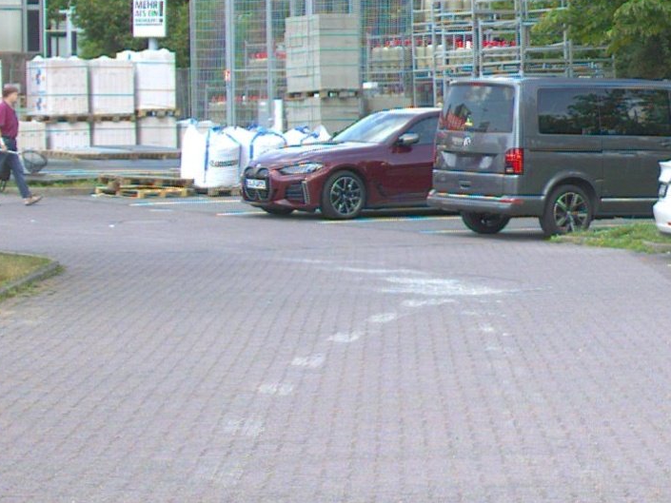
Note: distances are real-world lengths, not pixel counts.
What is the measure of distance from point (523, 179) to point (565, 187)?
0.54 m

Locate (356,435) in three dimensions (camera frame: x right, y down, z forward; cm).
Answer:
(10, 89, 1589)

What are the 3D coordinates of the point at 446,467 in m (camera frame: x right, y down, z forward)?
(0.49, 0.95, 14.49)

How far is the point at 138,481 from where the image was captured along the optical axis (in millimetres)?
13856

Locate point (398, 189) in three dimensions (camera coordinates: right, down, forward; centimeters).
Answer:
(84, -82, 4367)

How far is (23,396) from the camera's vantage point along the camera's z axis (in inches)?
702

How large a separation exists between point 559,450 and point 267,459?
1.35m

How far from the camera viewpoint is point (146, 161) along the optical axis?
5015 cm

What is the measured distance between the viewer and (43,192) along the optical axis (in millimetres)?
48773

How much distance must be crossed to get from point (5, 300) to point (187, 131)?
112 feet

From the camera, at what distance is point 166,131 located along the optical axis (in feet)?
194

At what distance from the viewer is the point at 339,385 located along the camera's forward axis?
61.5 ft

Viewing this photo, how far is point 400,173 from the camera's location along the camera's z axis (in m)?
43.7

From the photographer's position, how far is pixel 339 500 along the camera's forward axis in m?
13.1

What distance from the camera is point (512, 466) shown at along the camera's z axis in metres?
14.5
